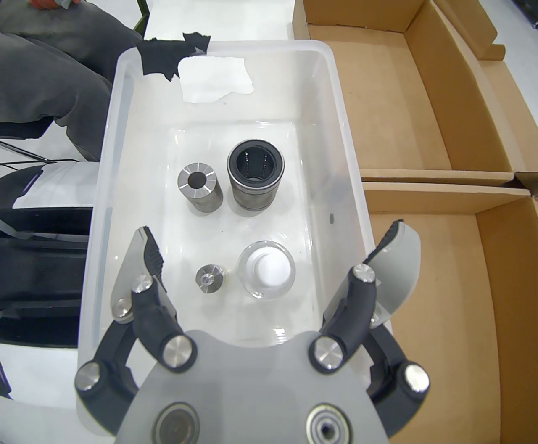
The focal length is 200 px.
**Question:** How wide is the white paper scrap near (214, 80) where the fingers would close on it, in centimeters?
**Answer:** 4.4 centimeters

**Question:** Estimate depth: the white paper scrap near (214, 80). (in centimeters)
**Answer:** 21.0 centimeters

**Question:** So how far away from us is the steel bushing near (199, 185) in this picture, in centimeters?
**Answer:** 20.2 centimeters

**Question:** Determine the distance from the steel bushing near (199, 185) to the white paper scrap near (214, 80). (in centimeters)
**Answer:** 11.4 centimeters

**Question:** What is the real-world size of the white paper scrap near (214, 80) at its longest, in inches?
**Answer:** 2.8 inches

